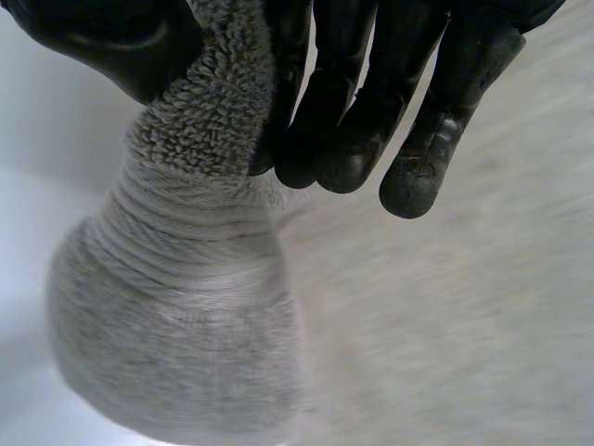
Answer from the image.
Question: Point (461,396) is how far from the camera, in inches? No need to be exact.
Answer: 20 inches.

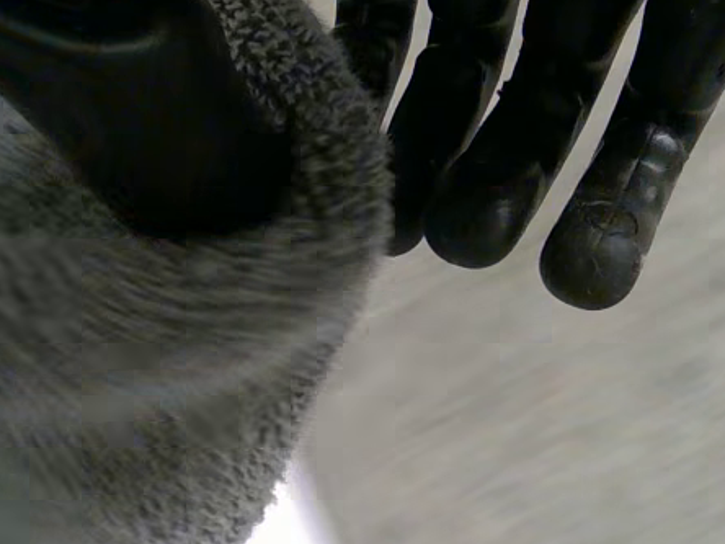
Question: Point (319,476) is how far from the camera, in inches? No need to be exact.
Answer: 26 inches.

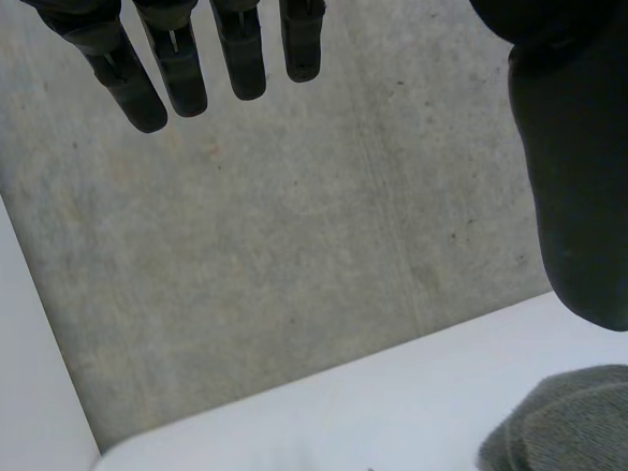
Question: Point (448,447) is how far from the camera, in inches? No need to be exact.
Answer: 17 inches.

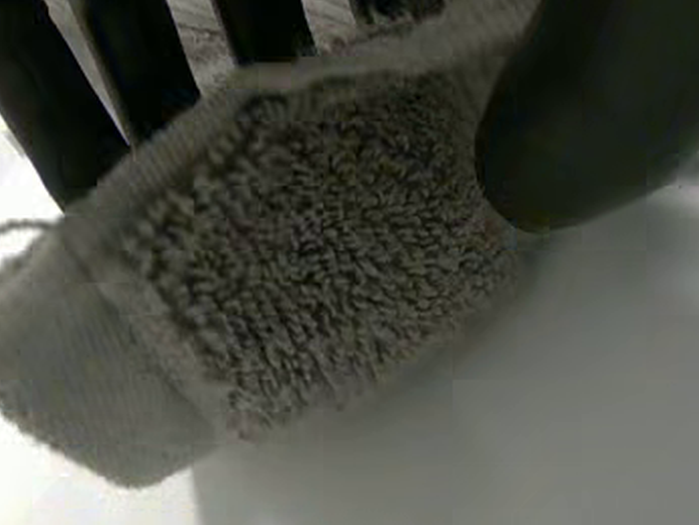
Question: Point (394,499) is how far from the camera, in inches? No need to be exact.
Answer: 5 inches.

